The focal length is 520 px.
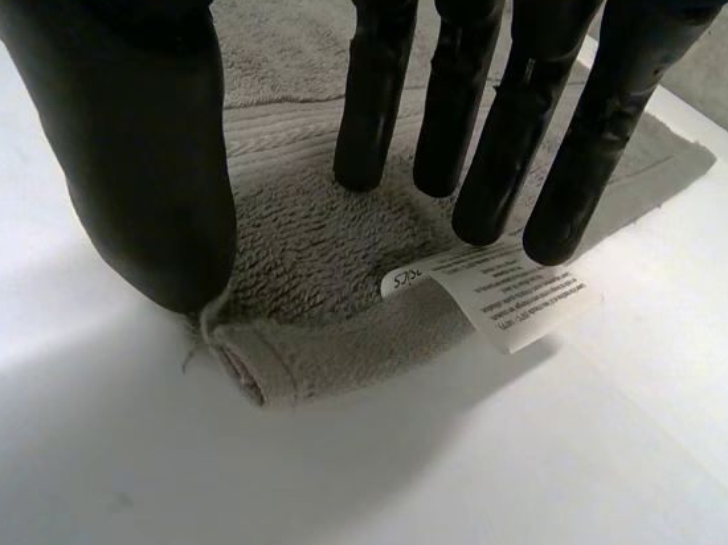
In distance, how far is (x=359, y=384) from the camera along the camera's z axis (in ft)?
0.374

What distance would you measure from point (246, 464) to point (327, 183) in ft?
0.289

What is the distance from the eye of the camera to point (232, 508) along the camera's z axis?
0.292 feet

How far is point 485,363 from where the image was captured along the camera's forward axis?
0.444 feet

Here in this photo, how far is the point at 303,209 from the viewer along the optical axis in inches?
5.70

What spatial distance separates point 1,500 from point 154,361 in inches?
1.23

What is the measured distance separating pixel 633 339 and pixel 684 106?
0.499 meters

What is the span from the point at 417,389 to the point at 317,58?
0.148 metres

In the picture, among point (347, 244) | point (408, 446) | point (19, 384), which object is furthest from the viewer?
point (347, 244)

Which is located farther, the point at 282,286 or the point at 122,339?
the point at 282,286

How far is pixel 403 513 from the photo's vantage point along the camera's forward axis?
100 millimetres

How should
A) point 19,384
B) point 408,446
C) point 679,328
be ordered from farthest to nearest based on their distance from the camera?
point 679,328
point 408,446
point 19,384

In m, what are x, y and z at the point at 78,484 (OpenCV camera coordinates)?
(-0.045, 0.034, 0.083)

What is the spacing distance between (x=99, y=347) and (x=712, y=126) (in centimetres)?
62.7

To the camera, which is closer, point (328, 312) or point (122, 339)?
point (122, 339)

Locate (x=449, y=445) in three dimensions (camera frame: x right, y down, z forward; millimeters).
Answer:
(19, 38, 115)

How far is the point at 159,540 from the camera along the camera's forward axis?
0.082 m

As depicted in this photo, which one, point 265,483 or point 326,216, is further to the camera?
point 326,216

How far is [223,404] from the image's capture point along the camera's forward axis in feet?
0.331

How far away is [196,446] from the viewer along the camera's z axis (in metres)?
0.094

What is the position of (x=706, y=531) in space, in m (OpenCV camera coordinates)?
(0.086, 0.065, 0.127)

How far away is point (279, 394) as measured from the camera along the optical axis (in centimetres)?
10.1

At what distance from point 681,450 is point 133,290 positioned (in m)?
0.150
